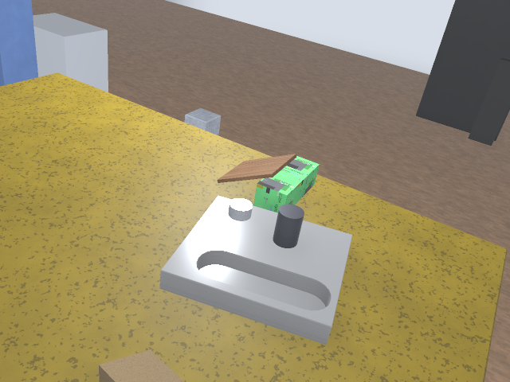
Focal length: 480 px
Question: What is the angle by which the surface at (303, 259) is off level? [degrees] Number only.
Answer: 0

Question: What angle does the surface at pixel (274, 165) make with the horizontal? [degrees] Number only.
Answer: 27

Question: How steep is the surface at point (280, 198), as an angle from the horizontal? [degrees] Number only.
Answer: 89

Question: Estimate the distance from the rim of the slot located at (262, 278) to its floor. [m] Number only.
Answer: 0.022

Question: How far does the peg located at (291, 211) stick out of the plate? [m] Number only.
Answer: 0.044

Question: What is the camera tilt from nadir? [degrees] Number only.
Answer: 59

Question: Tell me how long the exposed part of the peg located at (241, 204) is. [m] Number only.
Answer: 0.015

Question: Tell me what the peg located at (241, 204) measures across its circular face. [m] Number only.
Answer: 0.030

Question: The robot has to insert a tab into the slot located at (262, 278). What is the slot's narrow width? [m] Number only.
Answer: 0.051

